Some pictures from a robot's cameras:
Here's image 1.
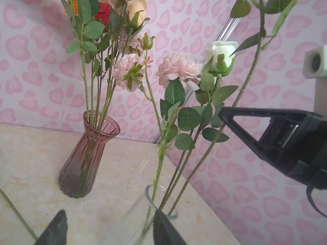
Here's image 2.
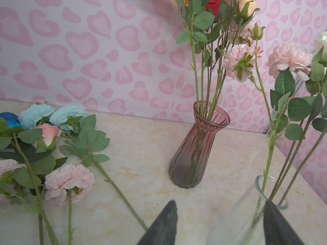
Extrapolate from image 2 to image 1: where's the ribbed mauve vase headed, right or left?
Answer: Left
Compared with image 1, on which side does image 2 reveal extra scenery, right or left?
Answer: Left
